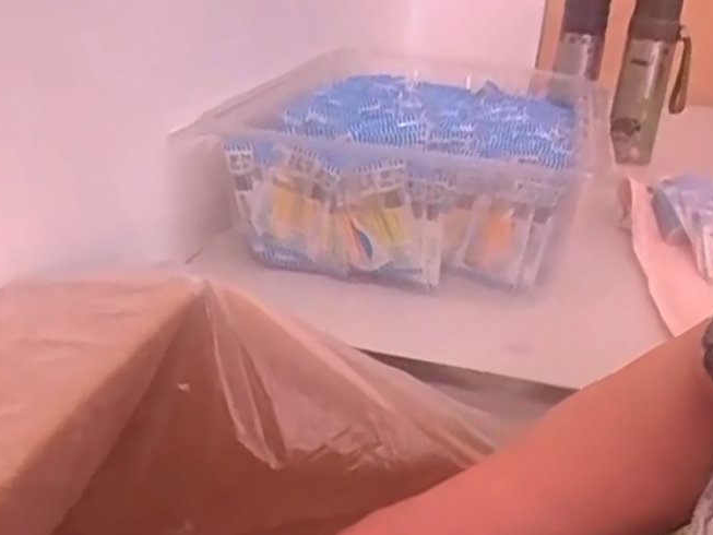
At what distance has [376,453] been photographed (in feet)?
1.368

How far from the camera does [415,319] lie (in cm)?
82.6

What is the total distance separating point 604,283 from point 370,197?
385 millimetres

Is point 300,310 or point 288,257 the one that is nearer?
point 288,257

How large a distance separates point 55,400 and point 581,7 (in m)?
0.906

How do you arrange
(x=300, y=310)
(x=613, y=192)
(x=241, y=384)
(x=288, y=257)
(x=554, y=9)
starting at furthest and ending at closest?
(x=554, y=9) > (x=613, y=192) > (x=300, y=310) > (x=288, y=257) > (x=241, y=384)

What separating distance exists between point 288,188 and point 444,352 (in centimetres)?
30.9

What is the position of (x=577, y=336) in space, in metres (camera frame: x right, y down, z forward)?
(0.261, 0.082, 0.875)

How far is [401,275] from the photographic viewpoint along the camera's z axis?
0.659m

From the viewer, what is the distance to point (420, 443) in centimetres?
42.1

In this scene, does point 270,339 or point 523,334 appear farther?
point 523,334

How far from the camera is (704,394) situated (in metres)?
0.329

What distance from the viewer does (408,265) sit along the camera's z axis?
651mm

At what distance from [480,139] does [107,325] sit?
0.487 metres

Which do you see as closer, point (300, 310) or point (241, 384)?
point (241, 384)

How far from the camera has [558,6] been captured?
1.391 m

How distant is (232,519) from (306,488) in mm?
57

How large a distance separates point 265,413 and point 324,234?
0.270 m

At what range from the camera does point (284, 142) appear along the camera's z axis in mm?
614

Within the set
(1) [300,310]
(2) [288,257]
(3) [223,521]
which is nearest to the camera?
(3) [223,521]

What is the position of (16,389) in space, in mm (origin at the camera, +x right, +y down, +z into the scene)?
(-144, 52, 328)

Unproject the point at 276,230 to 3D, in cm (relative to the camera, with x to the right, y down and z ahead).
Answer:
(-7.1, -3.3, 67.2)

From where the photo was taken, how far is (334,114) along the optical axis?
30.10 inches
